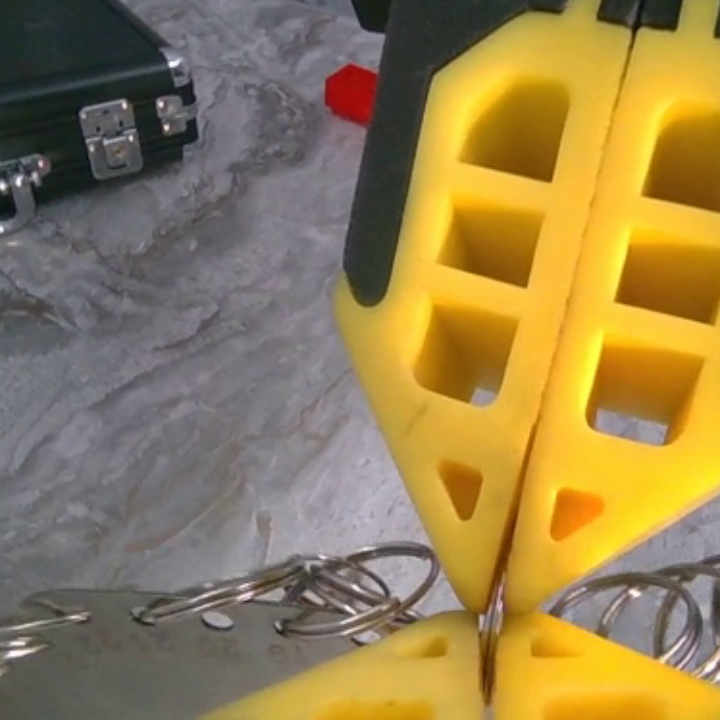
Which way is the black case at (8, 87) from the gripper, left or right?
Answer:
Left
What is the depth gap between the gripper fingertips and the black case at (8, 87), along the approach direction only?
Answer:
12.2 in
